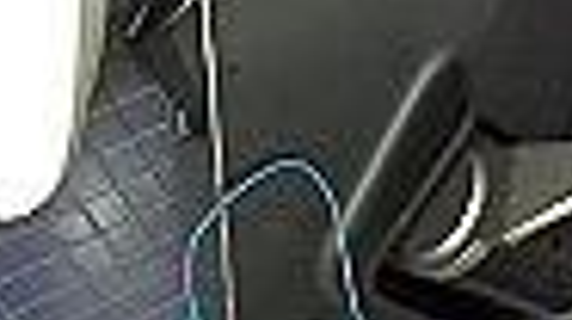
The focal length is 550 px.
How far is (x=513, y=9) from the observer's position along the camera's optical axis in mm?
514

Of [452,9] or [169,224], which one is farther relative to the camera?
[169,224]

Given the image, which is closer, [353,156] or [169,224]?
[353,156]

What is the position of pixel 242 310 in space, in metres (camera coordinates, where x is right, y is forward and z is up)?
(-0.034, 0.464, -0.123)

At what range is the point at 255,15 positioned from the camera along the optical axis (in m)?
0.412

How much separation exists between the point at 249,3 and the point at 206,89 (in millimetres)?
71

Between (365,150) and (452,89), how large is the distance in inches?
3.52

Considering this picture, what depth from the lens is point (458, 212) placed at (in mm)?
412

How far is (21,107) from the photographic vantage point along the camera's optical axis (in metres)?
0.268

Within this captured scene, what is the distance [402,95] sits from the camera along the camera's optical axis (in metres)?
0.459

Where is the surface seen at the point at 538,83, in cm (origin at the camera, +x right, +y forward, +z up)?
(26.7, 55.3, 8.2)

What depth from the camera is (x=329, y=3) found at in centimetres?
42.2

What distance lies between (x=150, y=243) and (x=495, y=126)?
48.7cm

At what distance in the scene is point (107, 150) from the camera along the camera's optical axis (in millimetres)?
718

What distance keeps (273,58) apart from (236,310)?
0.204 meters

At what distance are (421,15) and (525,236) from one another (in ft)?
0.656

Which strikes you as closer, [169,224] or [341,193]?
[341,193]

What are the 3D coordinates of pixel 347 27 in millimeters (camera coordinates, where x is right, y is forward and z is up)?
(49, 432, 106)

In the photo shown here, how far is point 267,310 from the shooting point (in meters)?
0.473

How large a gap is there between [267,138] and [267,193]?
0.141 ft

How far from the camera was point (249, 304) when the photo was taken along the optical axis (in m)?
0.465
